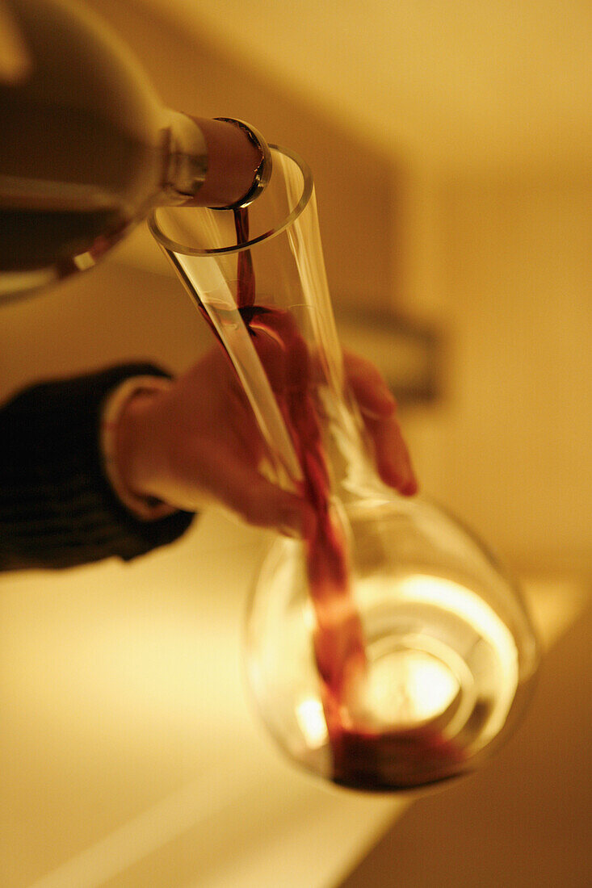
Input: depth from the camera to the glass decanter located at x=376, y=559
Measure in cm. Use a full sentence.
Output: The glass decanter located at x=376, y=559 lies at roughly 43.3 centimeters from the camera.
